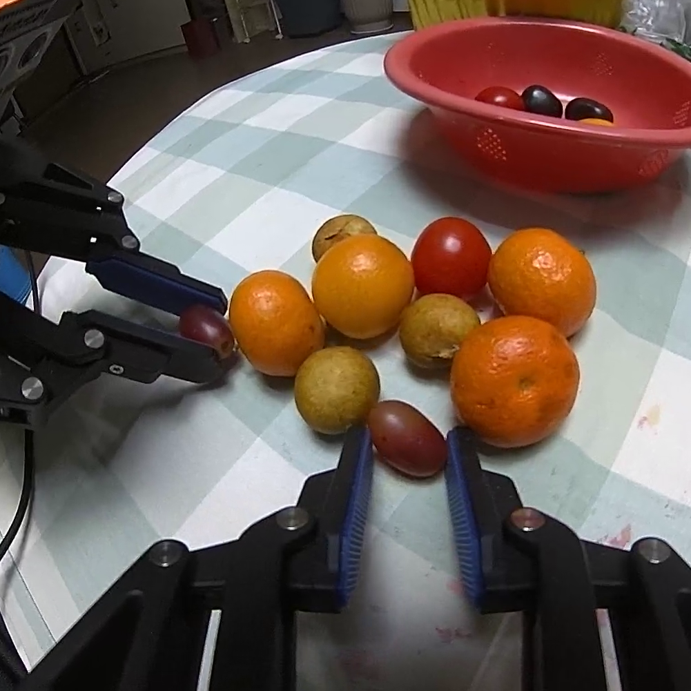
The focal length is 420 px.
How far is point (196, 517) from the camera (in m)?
0.123
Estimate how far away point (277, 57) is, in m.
1.856
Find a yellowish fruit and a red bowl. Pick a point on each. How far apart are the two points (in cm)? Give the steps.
Yellowish fruit: pixel (438, 322), depth: about 13.3 cm
Red bowl: pixel (667, 107), depth: about 20.1 cm
Offset across the image: about 20.8 cm
Depth offset = 20.1 - 13.3 = 6.8 cm
Distance = sqrt(offset across the image^2 + depth offset^2) = sqrt(20.8^2 + 6.8^2) = 21.9 cm
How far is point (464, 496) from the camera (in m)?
0.090
